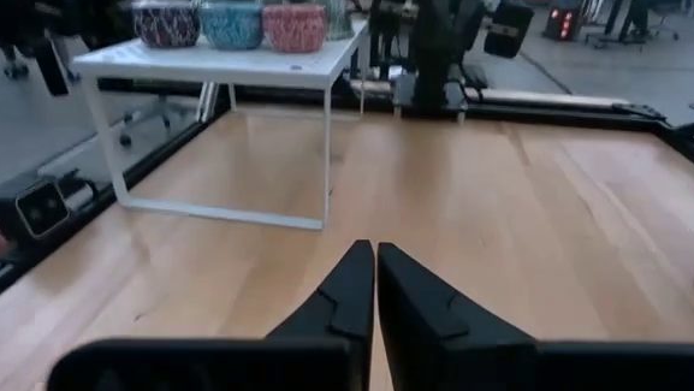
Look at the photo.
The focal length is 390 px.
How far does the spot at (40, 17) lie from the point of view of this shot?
The camera is 56.4 cm from the spot at (40, 17).
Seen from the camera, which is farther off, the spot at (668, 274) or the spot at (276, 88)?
That would be the spot at (276, 88).
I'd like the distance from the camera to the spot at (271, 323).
Depth: 28.7 cm.
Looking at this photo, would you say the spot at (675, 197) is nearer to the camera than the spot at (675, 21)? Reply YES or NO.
YES
